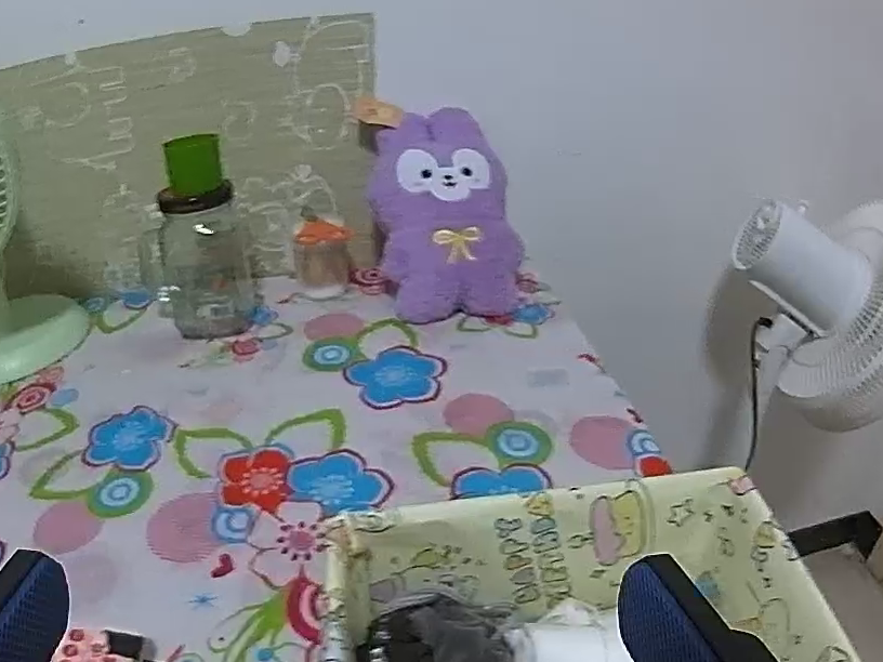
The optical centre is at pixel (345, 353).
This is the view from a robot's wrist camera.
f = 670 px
Identify the purple plush toy and give its position relative to the camera as x, y, z in inches, using the axes x right, y down, z forward. 3.9, -4.0, 23.2
